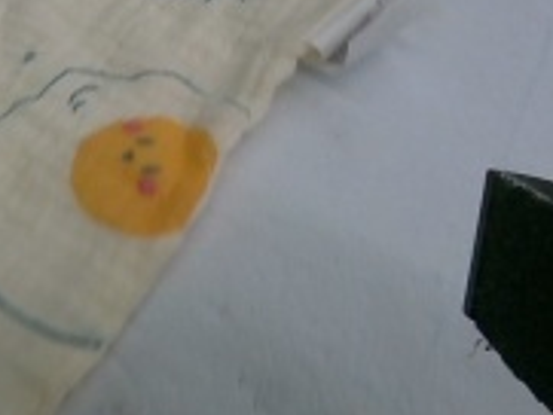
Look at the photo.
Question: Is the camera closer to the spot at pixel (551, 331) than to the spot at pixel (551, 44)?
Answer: yes

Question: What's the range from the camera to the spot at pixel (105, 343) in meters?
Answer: 0.134 m

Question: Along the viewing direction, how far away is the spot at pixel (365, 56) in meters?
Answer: 0.190 m

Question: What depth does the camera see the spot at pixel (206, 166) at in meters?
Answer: 0.161 m

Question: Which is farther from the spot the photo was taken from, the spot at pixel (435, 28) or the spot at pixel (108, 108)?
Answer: the spot at pixel (435, 28)

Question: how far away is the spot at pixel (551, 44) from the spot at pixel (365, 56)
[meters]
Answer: 0.054 m

